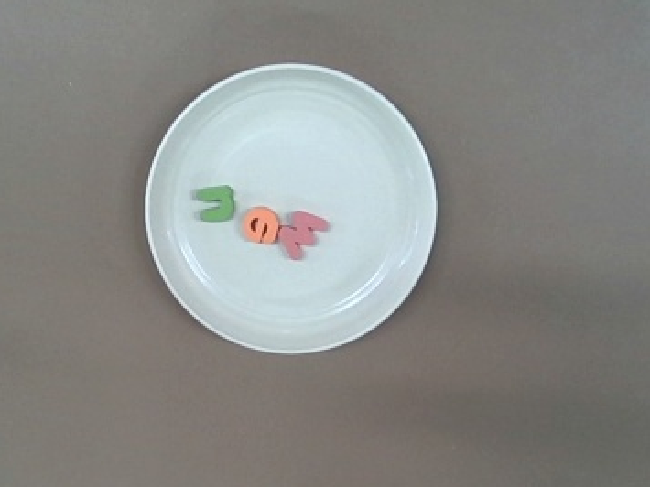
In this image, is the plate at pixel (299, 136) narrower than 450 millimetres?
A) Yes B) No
A
